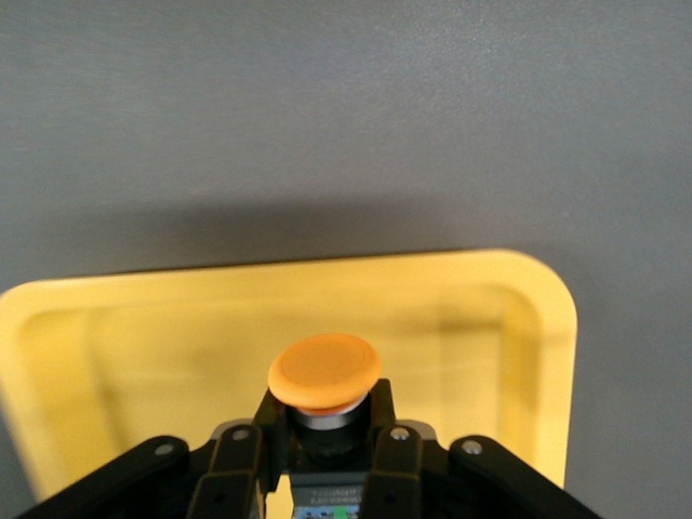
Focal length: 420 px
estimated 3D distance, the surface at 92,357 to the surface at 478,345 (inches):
8.0
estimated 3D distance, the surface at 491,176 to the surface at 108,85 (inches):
6.9
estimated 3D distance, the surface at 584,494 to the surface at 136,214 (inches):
11.3
